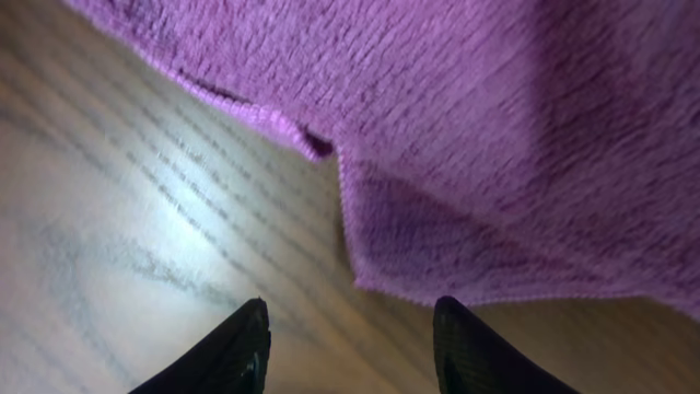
[INFO] sensor-to-surface at x=242, y=91 distance: 11.2 cm
[INFO] depth to the surface at x=94, y=38: 11.8 cm
[INFO] the surface at x=446, y=150 depth (from camera): 11.0 cm
[INFO] lens-to-surface at x=625, y=197 distance: 11.3 cm
[INFO] distance camera to the surface at x=674, y=27: 9.8 cm
